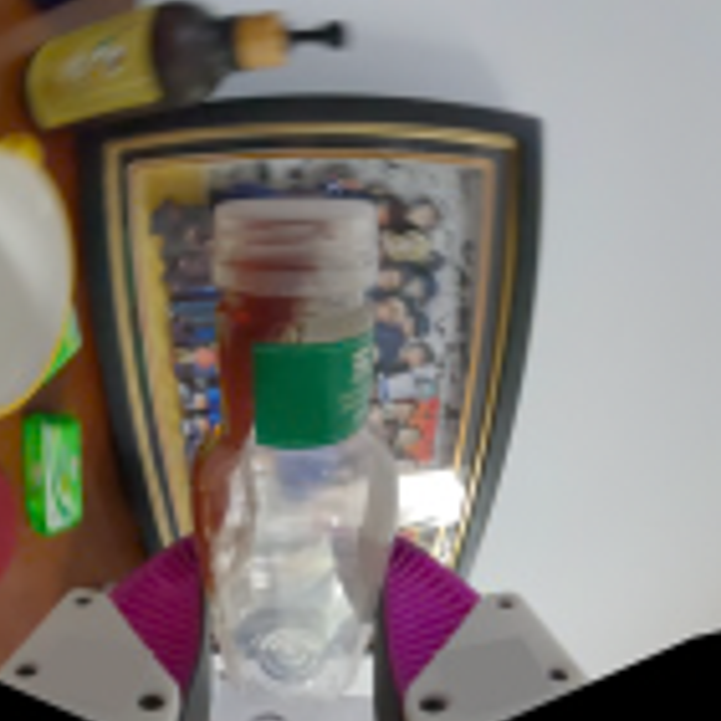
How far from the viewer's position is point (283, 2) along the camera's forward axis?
0.287 m

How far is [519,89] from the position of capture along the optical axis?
317mm

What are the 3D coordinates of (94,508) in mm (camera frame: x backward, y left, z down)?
(-311, 219, 126)

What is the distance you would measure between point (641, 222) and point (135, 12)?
17.54 inches

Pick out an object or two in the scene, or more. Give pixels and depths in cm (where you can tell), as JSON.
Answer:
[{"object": "green cap", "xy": [314, 396]}, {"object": "dark-framed patterned tray", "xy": [442, 227], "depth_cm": 32.4}, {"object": "yellow bottle", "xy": [161, 58], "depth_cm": 17.3}, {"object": "clear glass cup", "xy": [278, 283]}, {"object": "clear plastic water bottle", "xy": [294, 534]}]

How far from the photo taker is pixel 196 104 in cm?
24.4

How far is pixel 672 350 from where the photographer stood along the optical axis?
15.94 inches

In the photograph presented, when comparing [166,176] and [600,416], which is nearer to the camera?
[166,176]

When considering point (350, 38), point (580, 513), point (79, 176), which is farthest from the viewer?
point (580, 513)

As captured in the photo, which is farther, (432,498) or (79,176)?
(432,498)

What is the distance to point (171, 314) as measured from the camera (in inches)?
12.38

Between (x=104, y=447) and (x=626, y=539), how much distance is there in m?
0.652

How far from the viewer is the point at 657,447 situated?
0.451 metres

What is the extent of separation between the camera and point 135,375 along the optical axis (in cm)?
31.9

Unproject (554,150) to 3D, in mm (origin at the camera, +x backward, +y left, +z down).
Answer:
(-336, -178, -182)

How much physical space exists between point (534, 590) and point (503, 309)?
0.440 m

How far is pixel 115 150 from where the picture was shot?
25.2cm

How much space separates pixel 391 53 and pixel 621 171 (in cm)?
23.6
